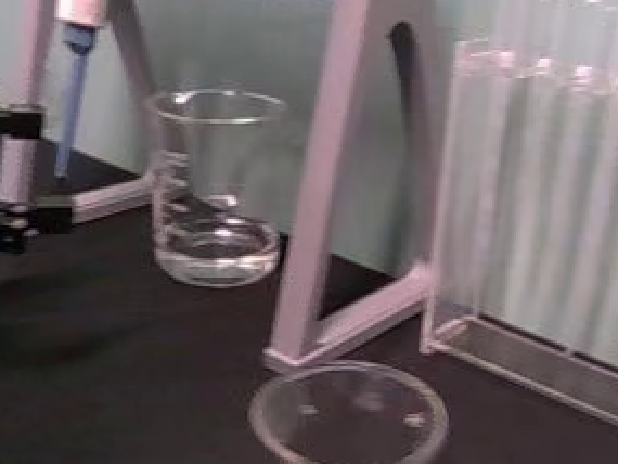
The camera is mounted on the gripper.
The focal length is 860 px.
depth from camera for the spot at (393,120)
It's 58.0 cm away.
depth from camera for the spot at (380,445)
It's 22.2 cm away.
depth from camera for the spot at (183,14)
It's 72.0 cm away.
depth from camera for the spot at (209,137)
It's 55.5 cm away.
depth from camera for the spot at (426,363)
It's 50.6 cm away.
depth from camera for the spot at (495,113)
It's 48.0 cm away.
